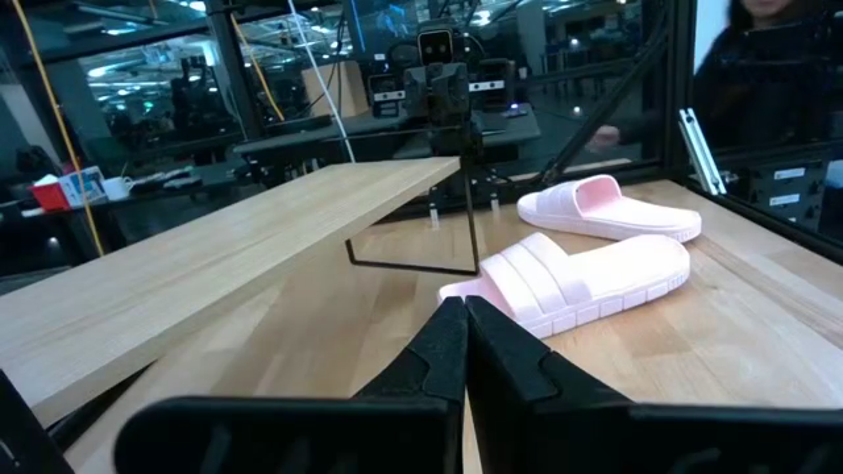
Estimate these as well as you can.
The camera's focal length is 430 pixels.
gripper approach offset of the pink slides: 26.7 cm
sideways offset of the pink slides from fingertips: right by 14.1 cm
